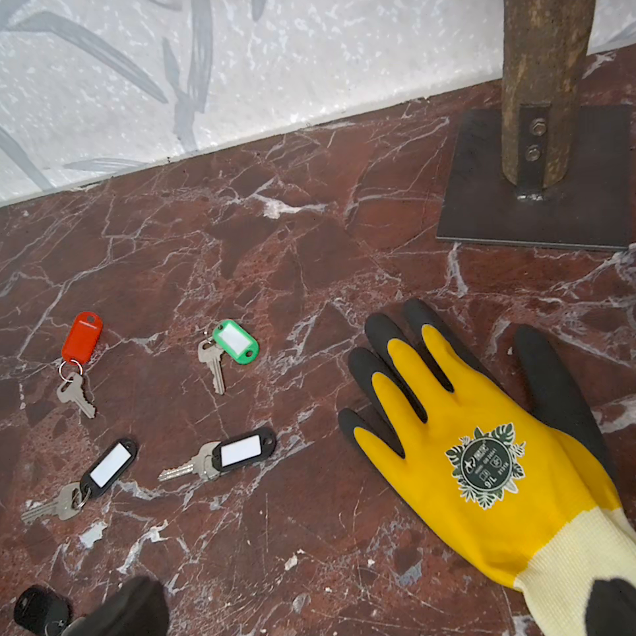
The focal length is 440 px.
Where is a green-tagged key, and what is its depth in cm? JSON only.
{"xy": [233, 336], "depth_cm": 37.2}
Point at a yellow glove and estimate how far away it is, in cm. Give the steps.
Position in the image: (505, 482)
Opposite edges: (469, 562), (603, 442)
Apparent size = sqrt((603 - 469)^2 + (562 - 442)^2) = 180 px
Actual size ≈ 9.8 cm
Depth = focal length * actual size / apparent size = 440 * 9.8 / 180 = 24.0 cm
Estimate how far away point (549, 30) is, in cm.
25.7
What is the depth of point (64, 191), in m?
0.527
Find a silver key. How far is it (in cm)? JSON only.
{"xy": [70, 392], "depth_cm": 38.7}
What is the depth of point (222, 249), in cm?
42.4
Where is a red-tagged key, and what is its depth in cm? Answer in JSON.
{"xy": [88, 326], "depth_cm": 40.4}
